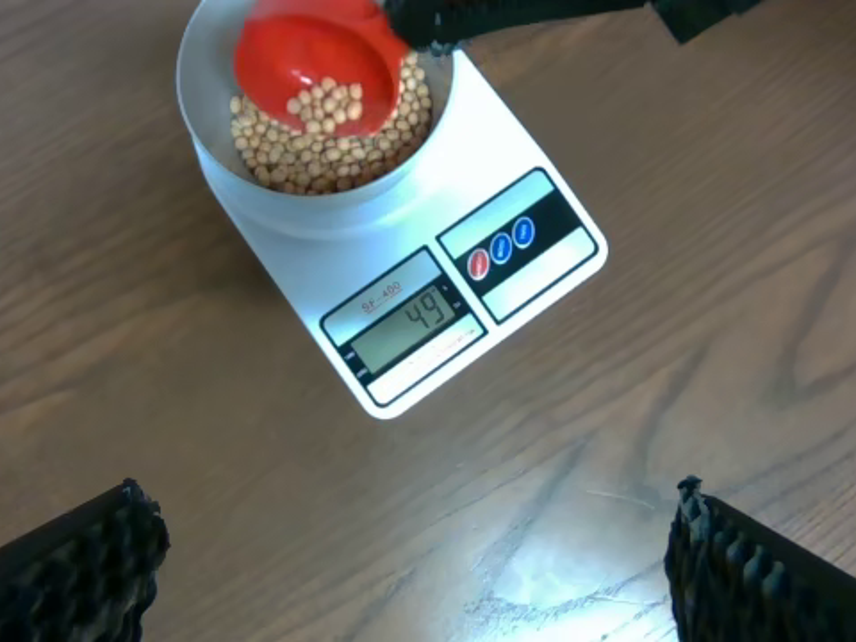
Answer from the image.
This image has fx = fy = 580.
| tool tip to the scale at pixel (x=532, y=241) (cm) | 22.6 |
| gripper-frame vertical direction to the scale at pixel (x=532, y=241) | down |
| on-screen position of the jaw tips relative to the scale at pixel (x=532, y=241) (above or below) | below |
